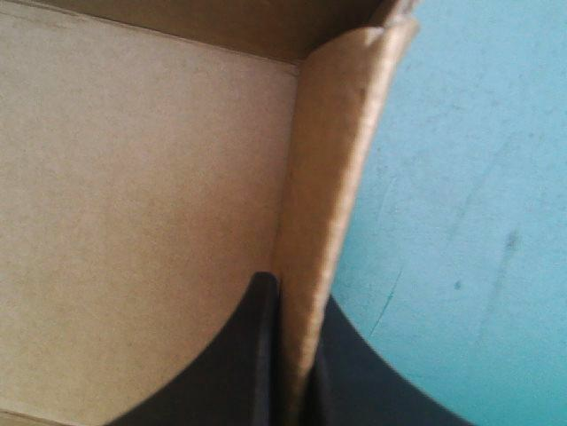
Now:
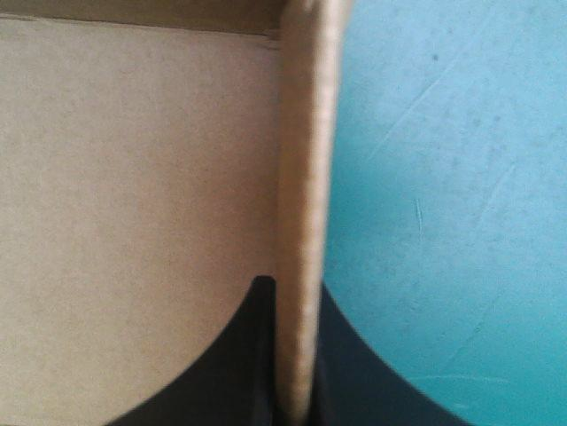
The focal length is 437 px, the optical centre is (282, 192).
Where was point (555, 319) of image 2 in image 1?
[444, 280]
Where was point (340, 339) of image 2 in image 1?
on the gripper
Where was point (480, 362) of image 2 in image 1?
[400, 315]
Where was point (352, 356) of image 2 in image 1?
on the gripper
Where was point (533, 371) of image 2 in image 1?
[437, 320]
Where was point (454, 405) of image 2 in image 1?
[387, 350]
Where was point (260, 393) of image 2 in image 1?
on the gripper
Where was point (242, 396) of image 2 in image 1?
on the gripper
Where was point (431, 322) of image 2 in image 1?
[363, 287]
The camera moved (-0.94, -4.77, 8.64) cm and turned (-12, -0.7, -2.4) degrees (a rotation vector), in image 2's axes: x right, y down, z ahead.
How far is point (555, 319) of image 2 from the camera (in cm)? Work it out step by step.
Same point in image 1: (444, 280)
Lens distortion: small
With the camera's turn undone = (444, 280) rotated by (12, 0.7, 2.4) degrees = (445, 194)
Parallax in y = 194 - 319 = -125 px
Pixels from centre = 194 - 192 = 2 px
Depth = (focal length · move down - pixels from centre · move ahead) / parallax = (437 · (-4.77) - 2 · 8.64) / (-125) = (-2084.49 - 17.28) / (-125) = -2101.77 / (-125) = 16.8 cm
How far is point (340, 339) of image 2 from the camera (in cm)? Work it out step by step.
Same point in image 1: it moves with the camera, so can't triangulate
Depth by eye ≈ 8.6 cm
